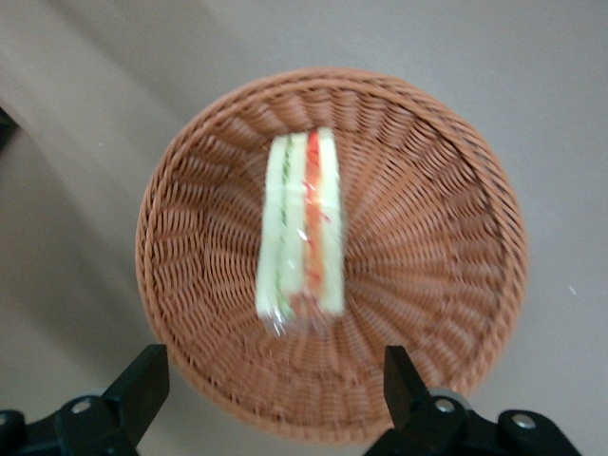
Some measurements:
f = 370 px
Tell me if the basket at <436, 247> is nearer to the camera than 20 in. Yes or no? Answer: Yes
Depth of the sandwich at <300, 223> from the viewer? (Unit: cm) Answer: Its depth is about 23 cm.
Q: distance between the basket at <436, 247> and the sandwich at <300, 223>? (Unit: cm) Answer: Close to 13 cm.
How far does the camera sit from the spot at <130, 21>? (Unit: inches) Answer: Around 12 in.
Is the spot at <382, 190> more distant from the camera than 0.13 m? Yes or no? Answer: Yes
